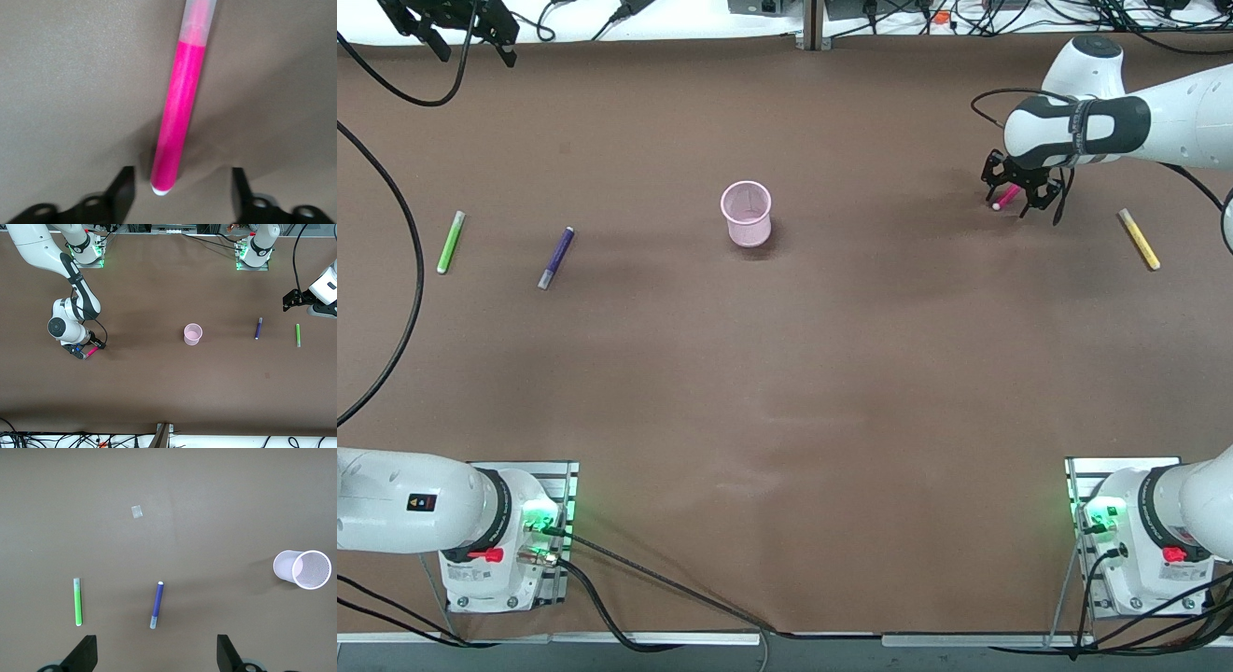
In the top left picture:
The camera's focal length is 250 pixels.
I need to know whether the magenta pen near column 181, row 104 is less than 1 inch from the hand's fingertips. No.
